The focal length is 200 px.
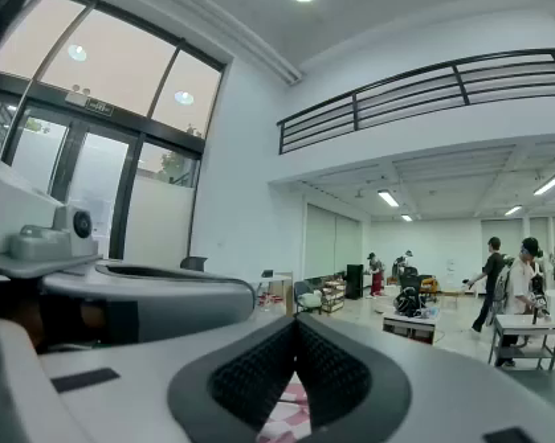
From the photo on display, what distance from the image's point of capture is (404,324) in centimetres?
179.7

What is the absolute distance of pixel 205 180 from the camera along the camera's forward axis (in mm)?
2852

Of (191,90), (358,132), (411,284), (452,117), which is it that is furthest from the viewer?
(411,284)

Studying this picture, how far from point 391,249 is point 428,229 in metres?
1.361

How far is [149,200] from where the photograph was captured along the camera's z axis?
99.65 inches

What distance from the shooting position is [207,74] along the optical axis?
302.4cm

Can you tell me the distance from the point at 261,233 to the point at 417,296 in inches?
101.93

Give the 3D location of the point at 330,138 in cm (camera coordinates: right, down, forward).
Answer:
(80.2, -129.8, 287.1)

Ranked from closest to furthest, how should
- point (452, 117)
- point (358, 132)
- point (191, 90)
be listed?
point (452, 117) → point (358, 132) → point (191, 90)

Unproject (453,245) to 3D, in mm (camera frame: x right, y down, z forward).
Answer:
(5277, 752, 4673)

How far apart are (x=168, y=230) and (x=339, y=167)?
2.578 m

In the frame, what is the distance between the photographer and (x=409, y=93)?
82.59 inches

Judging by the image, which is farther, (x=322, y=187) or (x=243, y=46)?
(x=322, y=187)

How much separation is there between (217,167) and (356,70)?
2864 mm

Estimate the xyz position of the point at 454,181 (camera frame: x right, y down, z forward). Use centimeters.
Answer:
(345.5, -78.3, 299.2)

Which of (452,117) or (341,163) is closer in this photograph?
(452,117)

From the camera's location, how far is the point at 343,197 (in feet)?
17.017

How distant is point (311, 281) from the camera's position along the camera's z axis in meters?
4.789

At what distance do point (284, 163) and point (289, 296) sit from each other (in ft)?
8.426

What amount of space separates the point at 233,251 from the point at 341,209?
3591mm

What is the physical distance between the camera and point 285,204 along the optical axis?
3.968m

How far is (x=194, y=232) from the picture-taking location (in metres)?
2.829

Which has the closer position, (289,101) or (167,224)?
(167,224)
